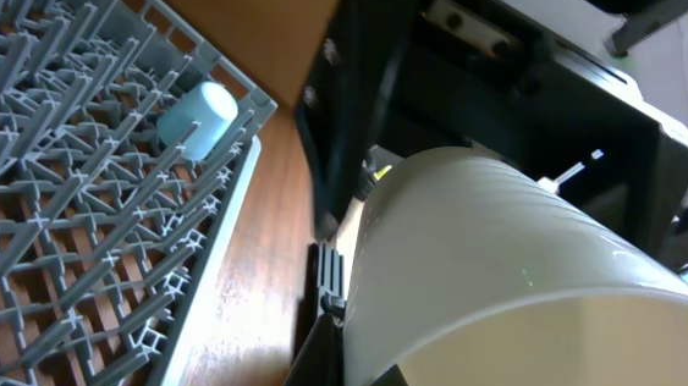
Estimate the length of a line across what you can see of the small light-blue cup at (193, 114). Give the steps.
Actual size ≈ 6.6 cm
Edge pixels: (179, 100), (218, 139)
Size in the image = √((218 - 179)² + (139 - 100)²) = 55 px
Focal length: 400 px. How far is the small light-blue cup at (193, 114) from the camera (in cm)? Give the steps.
Depth = focal length × actual size / size in the image = 400 × 6.6 / 55 = 48.0 cm
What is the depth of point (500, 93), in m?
0.150
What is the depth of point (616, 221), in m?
0.137
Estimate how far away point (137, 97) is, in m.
0.530
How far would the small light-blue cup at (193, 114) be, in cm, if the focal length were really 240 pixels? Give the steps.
Depth = focal length × actual size / size in the image = 240 × 6.6 / 55 = 28.8 cm
